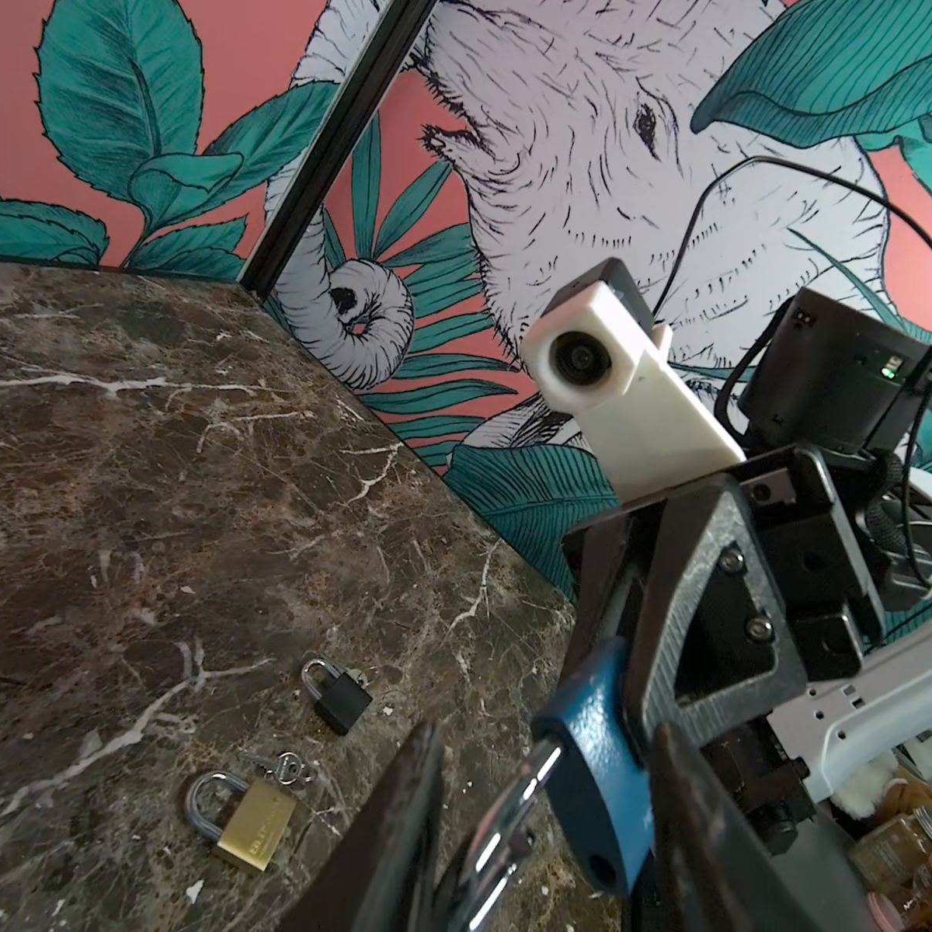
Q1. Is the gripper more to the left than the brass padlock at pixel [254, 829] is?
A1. no

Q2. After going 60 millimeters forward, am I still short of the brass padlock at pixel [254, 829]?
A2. yes

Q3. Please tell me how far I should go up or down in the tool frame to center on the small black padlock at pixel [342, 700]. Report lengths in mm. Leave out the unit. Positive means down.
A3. 214

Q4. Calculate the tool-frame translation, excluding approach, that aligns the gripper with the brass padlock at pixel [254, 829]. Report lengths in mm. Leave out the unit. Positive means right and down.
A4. [-146, 198]

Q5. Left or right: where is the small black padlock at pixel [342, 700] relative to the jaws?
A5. left

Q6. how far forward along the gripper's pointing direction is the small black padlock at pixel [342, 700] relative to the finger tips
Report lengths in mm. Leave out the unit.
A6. 186

